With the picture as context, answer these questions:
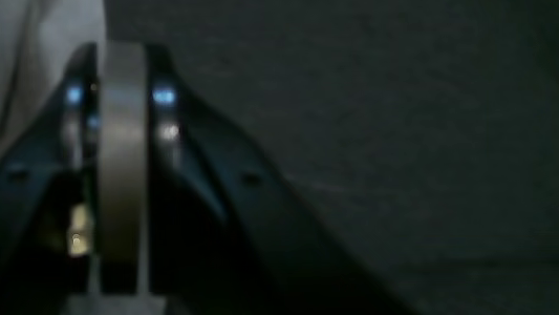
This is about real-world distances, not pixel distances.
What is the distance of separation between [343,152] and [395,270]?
0.044 m

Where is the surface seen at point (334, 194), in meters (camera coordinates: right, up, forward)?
(0.016, -0.012, 0.202)

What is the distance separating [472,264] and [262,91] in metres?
0.098

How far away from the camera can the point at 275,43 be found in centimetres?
19.2

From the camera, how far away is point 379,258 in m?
0.210

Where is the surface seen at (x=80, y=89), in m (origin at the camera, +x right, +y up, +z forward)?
(-0.033, 0.011, 0.091)

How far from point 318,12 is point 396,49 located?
3.1 cm

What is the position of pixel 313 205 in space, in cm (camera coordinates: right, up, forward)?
(0.9, -1.6, 19.9)

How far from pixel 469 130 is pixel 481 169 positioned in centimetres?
1.5

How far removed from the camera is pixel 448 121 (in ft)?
0.724

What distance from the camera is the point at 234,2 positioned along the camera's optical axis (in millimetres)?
185

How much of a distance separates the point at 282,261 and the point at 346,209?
13.8cm

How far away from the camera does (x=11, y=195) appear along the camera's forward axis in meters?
0.071

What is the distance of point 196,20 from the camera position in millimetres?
180

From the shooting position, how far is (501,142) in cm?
23.0

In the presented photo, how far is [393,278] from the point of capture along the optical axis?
8.36 inches

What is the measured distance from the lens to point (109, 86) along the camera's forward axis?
0.294 ft
